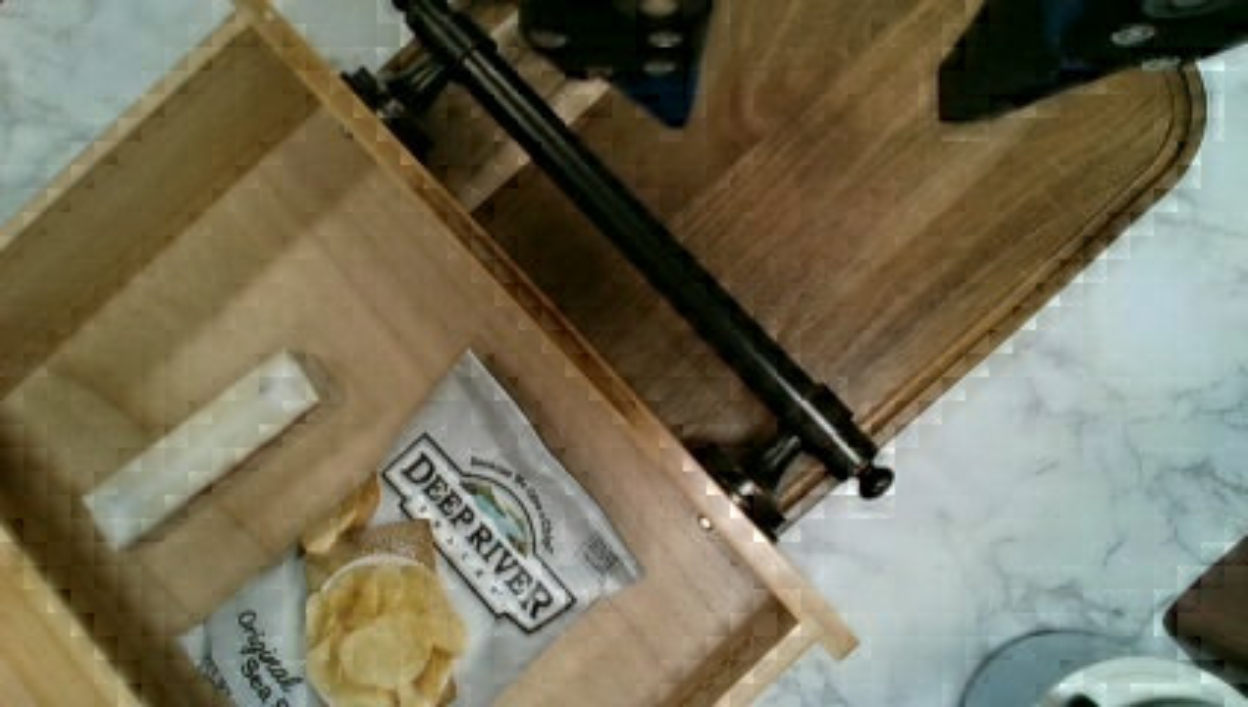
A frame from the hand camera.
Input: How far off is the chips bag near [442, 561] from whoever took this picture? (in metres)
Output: The distance between the lens and the chips bag near [442, 561] is 0.40 metres.
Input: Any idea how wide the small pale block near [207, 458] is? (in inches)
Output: To fit around the small pale block near [207, 458], the fingers should spread 1 inch.
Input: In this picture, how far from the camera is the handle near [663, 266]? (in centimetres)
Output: The handle near [663, 266] appears at a camera distance of 38 centimetres.
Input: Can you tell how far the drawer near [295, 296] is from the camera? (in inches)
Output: The distance between the lens and the drawer near [295, 296] is 18 inches.
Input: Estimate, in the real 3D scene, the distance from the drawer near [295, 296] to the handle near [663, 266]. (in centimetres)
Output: From the drawer near [295, 296] to the handle near [663, 266] it is 19 centimetres.
